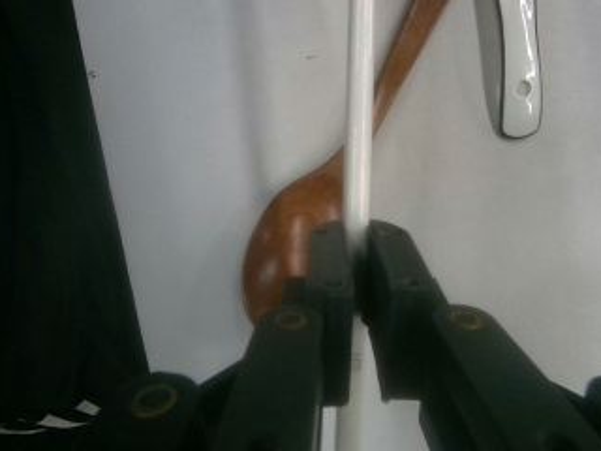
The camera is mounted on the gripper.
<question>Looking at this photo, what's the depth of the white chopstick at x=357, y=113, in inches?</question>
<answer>~3.6 in</answer>
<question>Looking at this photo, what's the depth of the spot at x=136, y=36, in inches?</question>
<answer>~6.5 in</answer>
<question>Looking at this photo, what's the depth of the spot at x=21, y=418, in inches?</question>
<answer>~8.4 in</answer>
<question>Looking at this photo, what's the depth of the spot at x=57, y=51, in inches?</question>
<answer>~6.8 in</answer>
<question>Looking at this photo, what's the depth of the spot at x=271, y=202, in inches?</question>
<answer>~6.3 in</answer>
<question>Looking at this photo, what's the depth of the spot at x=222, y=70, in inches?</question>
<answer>~6.6 in</answer>
